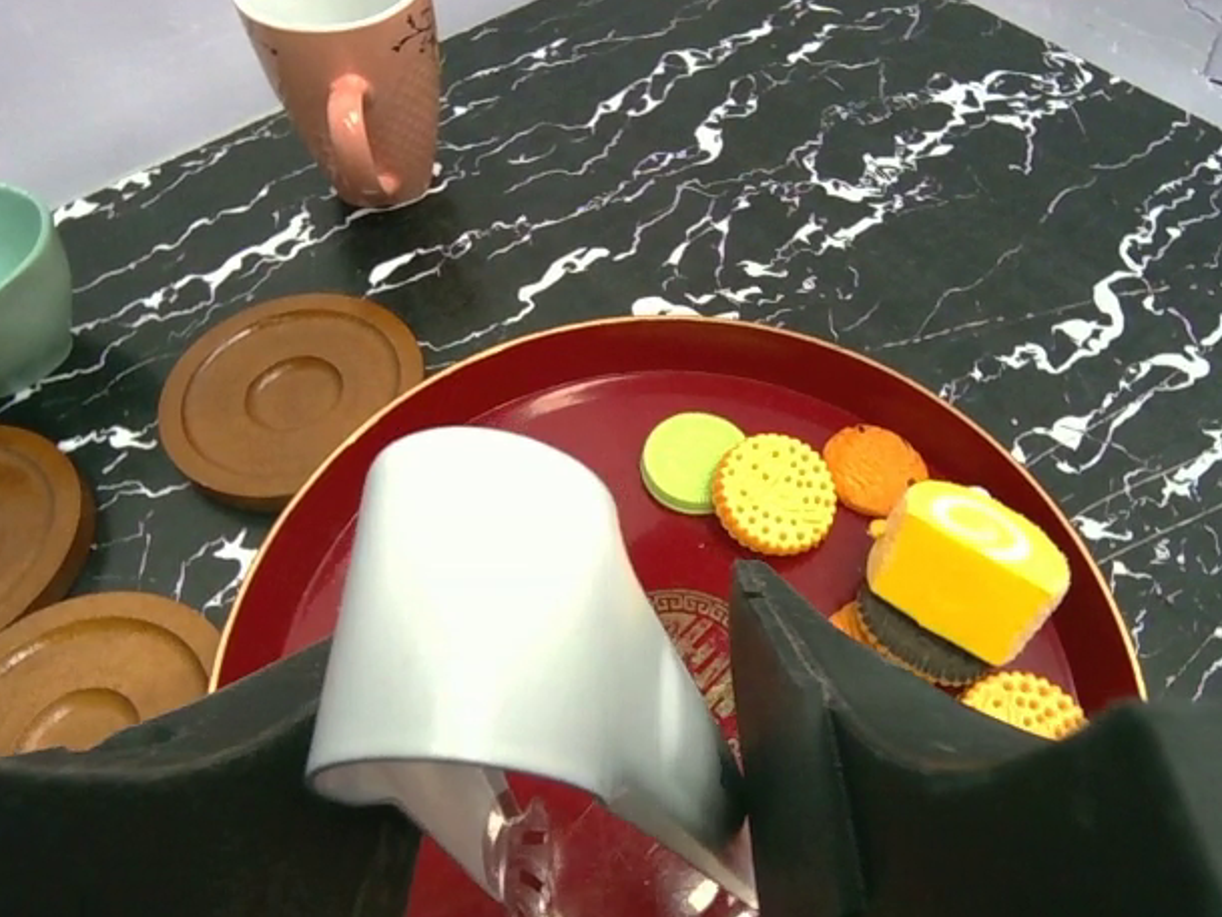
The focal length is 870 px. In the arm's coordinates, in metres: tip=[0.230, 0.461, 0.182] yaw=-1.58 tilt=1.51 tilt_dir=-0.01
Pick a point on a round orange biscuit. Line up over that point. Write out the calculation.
Round orange biscuit: pixel (873, 462)
Going straight down, the gripper lands at: (620, 824)
Offset right in the image ~ 0.102 m
Offset up in the image ~ 0.134 m
Image right, in the arm's axes = (cos(yaw), sin(yaw)) = (cos(-1.58), sin(-1.58)) = (-0.009, -1.000)
Image up, in the arm's axes = (-sin(yaw), cos(yaw)) = (1.000, -0.009)
Move = offset right * image right + offset up * image up = 0.102 * (-0.009, -1.000) + 0.134 * (1.000, -0.009) = (0.133, -0.103) m
New position = tip + move = (0.230, 0.461) + (0.133, -0.103) = (0.363, 0.358) m
Distance to move = sqrt(0.133**2 + (-0.103)**2) = 0.168 m
Lined up already (within 0.02 m)? 0.168 >= 0.02, so no
